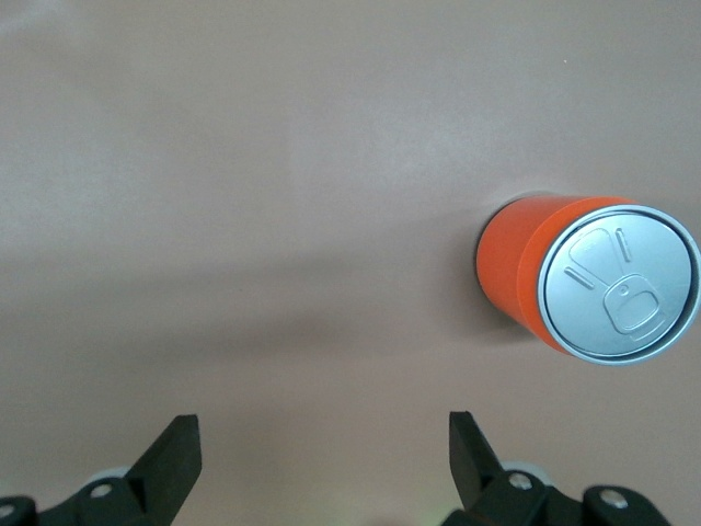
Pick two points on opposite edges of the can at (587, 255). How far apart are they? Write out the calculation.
Physical span ~ 17.1 cm
Edges: (586, 359), (589, 196)
Span in the image = sqrt((589 - 586)**2 + (359 - 196)**2) = 163 px
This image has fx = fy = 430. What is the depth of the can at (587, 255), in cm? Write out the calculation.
Distance from the camera = focal length * physical span / span in the image = 430 * 17.1 / 163 = 45.1 cm
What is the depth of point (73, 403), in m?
0.68
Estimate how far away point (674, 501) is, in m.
0.68
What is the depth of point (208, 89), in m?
0.59
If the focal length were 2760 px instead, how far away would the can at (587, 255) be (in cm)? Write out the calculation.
Distance from the camera = focal length * physical span / span in the image = 2760 * 17.1 / 163 = 289.5 cm
